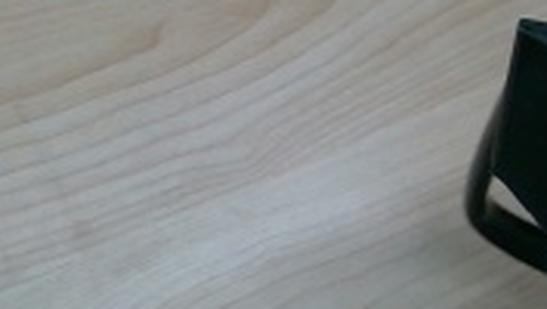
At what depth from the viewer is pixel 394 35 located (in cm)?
27.5

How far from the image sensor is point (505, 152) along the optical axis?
107 mm

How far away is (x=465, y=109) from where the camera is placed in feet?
0.824

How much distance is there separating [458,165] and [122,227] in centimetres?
11.3

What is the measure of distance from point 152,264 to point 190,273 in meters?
0.011

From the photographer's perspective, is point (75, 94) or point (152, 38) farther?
point (152, 38)

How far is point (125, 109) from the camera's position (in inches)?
8.85

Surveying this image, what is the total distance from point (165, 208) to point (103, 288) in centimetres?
3.2

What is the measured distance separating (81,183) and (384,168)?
9.7 cm

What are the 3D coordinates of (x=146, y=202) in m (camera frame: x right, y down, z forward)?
(-0.038, 0.014, 0.200)

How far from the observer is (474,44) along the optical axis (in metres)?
0.278

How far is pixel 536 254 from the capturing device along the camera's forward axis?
172 millimetres

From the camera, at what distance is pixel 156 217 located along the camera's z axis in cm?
19.8

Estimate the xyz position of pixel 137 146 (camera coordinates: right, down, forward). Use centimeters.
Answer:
(-4.4, -0.3, 21.5)

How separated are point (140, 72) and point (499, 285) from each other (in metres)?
0.134

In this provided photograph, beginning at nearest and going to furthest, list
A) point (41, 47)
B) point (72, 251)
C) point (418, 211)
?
point (72, 251) → point (418, 211) → point (41, 47)

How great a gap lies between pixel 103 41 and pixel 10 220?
8.5 cm

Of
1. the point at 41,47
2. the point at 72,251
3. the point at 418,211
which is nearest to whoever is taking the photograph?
the point at 72,251

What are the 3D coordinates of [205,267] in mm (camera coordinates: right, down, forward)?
(-19, 31, 190)

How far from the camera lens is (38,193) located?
0.196m

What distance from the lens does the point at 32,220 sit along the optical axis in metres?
0.189
